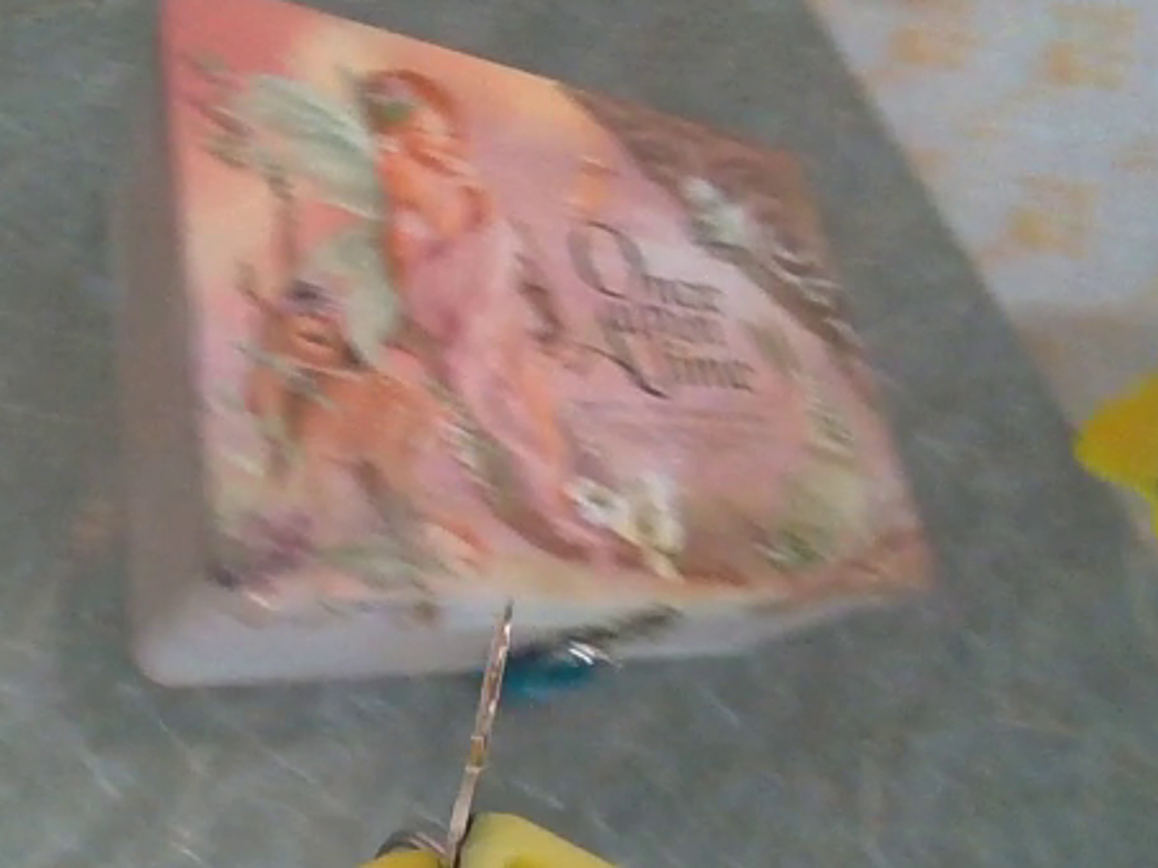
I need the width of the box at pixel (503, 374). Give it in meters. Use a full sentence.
Edge to edge, the box at pixel (503, 374) spans 0.248 meters.
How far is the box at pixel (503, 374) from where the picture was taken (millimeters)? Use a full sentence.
Looking through the camera, the box at pixel (503, 374) is about 271 millimeters away.
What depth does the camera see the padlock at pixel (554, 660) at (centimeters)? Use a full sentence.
In this image, the depth of the padlock at pixel (554, 660) is roughly 29.7 centimeters.
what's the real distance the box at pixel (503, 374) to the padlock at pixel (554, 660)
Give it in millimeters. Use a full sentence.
The padlock at pixel (554, 660) lies at a distance from the box at pixel (503, 374) of about 86 millimeters.
